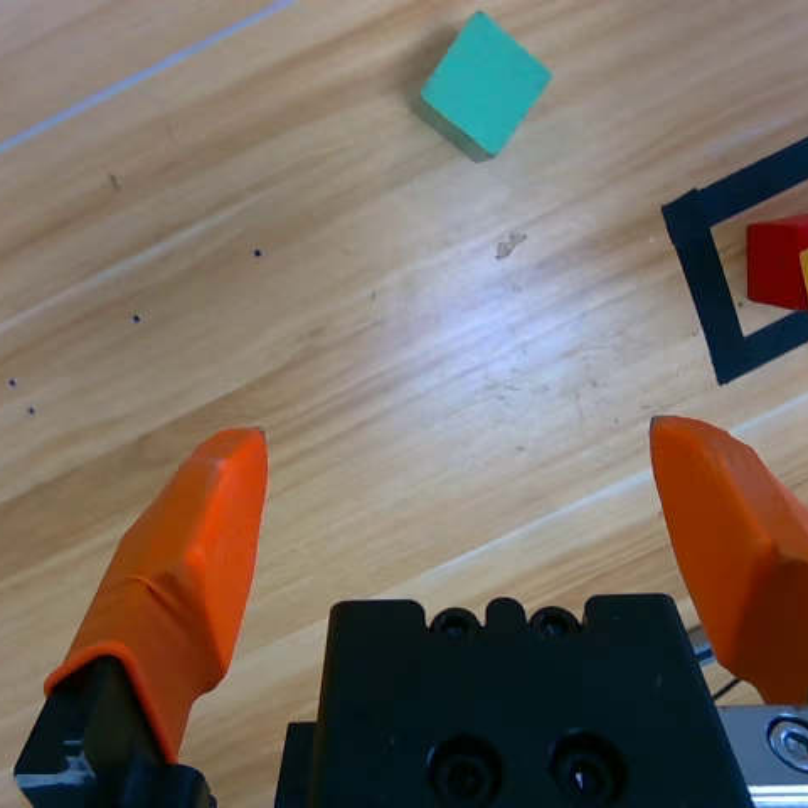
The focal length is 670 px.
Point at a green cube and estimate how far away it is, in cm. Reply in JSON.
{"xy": [483, 86], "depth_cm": 26.8}
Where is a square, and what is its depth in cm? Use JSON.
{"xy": [763, 251], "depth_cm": 32.6}
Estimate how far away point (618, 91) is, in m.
0.311
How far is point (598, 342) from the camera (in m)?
0.346
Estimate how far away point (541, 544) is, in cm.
37.7
